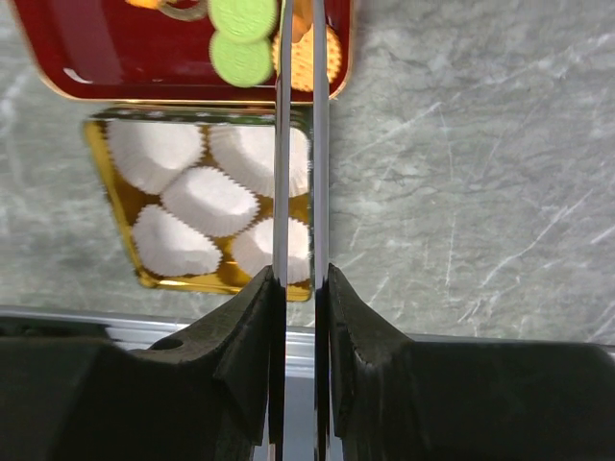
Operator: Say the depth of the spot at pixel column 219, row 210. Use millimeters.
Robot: 354 mm
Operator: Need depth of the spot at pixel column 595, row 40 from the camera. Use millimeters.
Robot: 249 mm
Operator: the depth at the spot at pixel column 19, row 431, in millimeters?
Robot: 30 mm
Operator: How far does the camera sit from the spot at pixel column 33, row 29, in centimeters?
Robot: 27.5 cm
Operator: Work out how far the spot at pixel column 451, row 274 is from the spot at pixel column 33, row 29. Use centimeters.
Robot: 40.7 cm
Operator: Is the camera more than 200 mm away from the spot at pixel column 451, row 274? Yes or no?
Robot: yes
